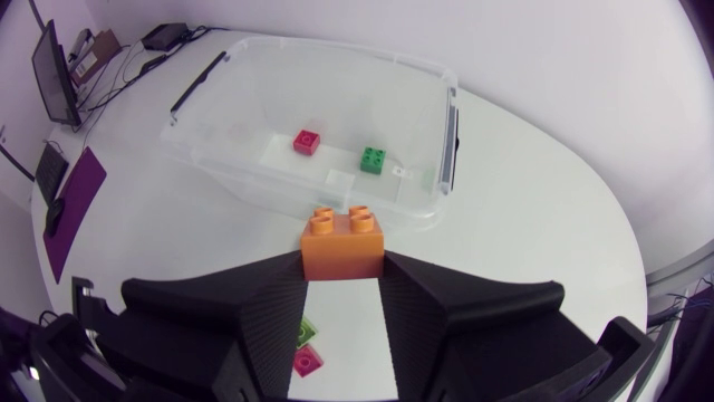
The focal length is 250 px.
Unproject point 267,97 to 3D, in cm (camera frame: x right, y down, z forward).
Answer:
(-12.1, -13.7, 35.4)

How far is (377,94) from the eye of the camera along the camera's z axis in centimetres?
30.0

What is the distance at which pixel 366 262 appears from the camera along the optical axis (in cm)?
9.3

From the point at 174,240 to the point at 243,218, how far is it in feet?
0.435

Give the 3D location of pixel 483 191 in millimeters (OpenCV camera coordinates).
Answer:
(220, 6, 367)

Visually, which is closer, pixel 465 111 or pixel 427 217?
pixel 427 217

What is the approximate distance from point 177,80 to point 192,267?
1.689 ft

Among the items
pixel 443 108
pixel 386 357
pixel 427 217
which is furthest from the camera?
pixel 386 357

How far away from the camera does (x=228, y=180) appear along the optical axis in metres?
0.293

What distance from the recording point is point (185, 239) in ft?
1.108

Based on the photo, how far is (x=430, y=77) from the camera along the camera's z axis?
0.256m

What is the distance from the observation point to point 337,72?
29.0 cm

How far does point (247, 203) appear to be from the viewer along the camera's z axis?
366 millimetres

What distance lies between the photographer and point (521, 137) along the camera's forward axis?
41.9cm

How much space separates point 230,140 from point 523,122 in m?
0.562

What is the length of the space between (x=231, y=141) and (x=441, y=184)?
0.277 metres

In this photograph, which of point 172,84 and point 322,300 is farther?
point 172,84

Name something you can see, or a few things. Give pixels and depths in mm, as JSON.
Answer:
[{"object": "pink brick", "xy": [306, 141], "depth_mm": 392}, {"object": "green brick", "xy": [374, 160], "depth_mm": 371}, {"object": "container", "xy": [241, 168], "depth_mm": 188}, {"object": "orange brick", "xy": [343, 242], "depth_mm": 92}]
